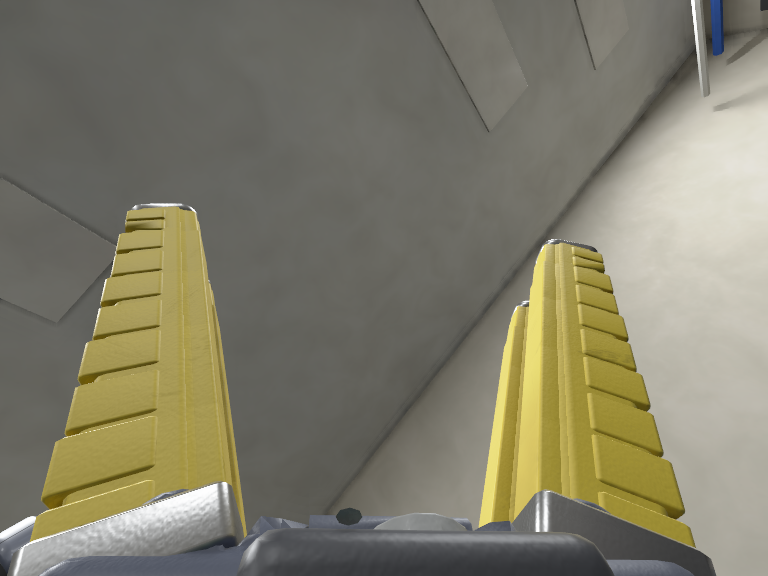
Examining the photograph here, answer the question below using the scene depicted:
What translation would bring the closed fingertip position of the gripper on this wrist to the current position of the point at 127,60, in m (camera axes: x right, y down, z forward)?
(-1.087, -0.961, 1.430)

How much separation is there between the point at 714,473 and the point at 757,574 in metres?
0.404

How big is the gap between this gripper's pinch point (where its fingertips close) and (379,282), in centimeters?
246.7

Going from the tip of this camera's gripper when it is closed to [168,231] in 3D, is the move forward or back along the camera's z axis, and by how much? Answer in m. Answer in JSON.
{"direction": "back", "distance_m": 0.037}

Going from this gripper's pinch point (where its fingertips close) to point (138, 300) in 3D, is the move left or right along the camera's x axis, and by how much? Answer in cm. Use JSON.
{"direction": "left", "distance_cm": 5.2}

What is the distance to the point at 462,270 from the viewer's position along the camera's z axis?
9.772 ft

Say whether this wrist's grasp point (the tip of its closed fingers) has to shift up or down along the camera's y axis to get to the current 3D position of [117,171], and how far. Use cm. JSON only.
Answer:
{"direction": "up", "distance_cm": 52.3}

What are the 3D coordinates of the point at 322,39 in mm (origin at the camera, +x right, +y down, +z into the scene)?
(-319, -1288, 1920)

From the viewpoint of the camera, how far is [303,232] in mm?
2215

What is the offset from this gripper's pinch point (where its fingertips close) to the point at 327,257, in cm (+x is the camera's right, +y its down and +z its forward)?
(-35.4, -18.6, 220.2)

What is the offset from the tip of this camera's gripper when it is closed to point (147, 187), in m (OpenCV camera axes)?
(-1.119, -0.470, 1.614)

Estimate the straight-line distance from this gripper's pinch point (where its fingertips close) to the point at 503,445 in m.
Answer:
0.077

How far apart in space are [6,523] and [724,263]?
14.427ft

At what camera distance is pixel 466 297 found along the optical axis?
310.7 centimetres

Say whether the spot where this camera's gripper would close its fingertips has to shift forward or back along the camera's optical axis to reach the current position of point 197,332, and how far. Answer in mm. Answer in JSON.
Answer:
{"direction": "back", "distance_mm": 66}

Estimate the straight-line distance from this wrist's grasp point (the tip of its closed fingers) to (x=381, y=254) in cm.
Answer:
240.7

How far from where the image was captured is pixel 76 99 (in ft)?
5.050

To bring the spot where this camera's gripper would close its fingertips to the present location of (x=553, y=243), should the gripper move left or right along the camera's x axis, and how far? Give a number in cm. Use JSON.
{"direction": "right", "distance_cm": 6.7}

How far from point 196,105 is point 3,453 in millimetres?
1954

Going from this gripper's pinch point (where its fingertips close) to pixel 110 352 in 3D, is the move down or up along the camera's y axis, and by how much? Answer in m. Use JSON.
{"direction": "down", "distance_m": 0.020}
